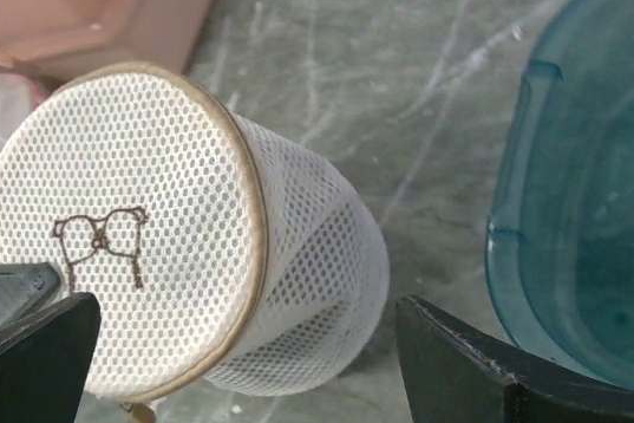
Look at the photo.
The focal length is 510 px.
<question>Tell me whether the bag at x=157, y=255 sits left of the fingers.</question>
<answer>Yes</answer>
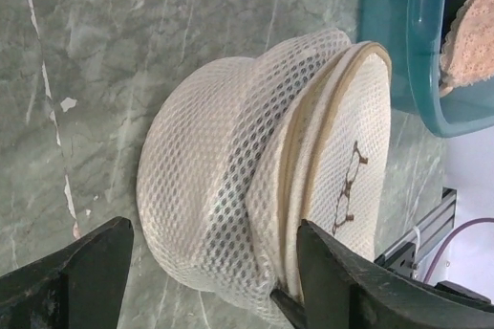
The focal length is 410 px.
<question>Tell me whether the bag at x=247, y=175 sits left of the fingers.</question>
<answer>No</answer>
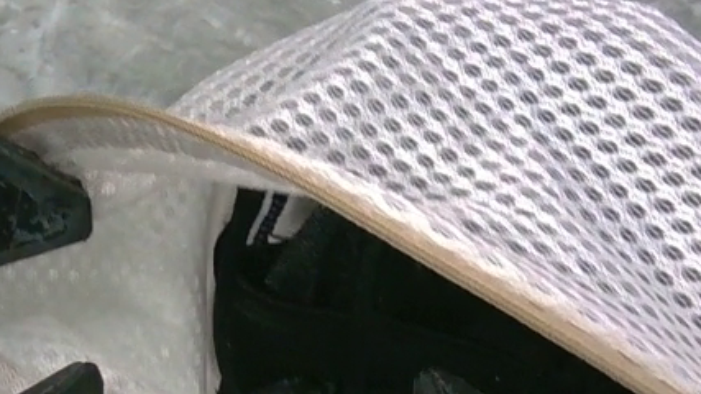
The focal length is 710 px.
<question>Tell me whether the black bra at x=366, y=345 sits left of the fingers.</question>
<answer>No</answer>
